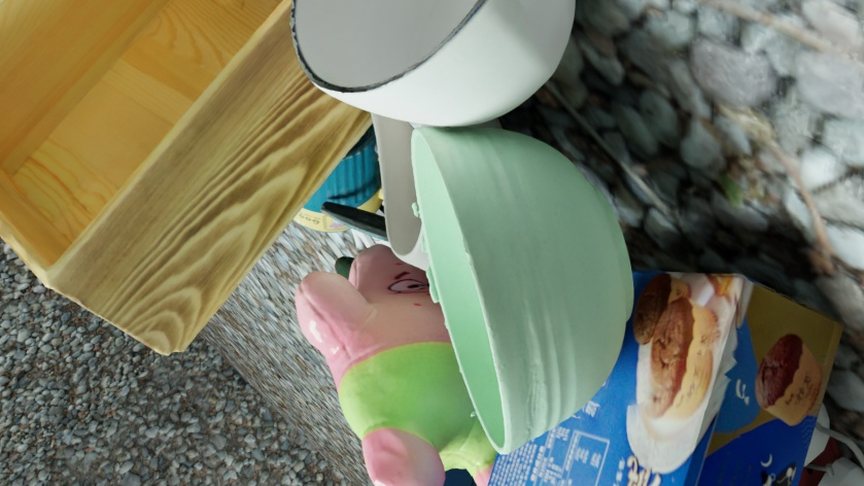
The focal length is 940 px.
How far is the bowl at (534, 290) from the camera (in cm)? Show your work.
Edges: (417, 127), (522, 445)
True span ≈ 15.3 cm
Span in the image = √((522 - 417)² + (445 - 127)²) = 335 px
Depth = focal length · true span / span in the image = 940 · 15.3 / 335 = 42.9 cm
